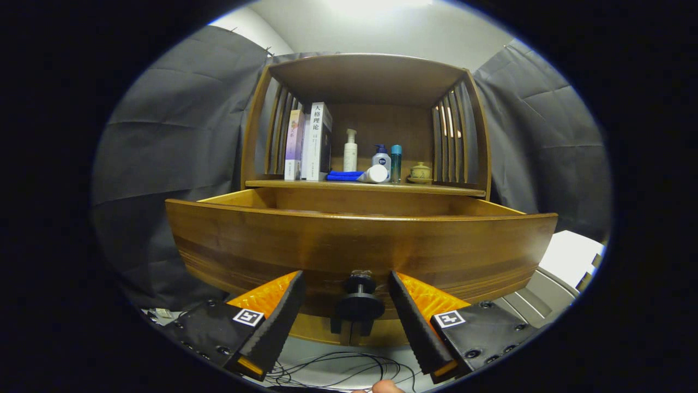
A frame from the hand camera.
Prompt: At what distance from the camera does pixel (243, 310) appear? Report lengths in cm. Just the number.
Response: 6.4

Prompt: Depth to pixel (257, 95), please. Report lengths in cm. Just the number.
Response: 31.5

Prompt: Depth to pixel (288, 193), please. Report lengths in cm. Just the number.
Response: 44.9

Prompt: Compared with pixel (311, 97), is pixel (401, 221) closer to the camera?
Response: Yes.

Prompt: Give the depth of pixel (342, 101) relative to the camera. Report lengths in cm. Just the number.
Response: 60.7

